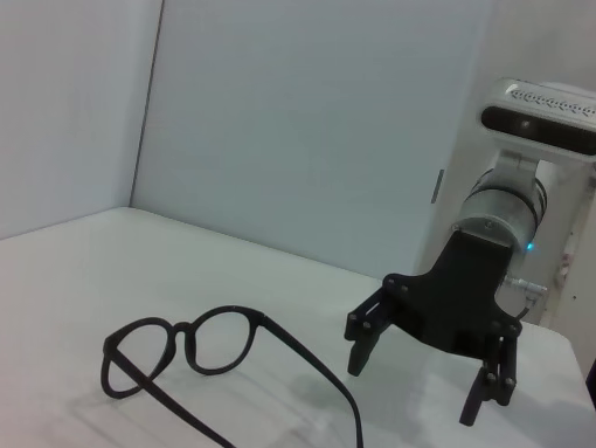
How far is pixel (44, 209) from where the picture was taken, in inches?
From where the picture was taken, pixel (44, 209) is about 30.1 in away.
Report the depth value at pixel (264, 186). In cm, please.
Looking through the camera, pixel (264, 186) is about 92.4 cm away.
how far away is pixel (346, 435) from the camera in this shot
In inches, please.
The camera sees pixel (346, 435) at a depth of 19.6 in.
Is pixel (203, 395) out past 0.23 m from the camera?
yep
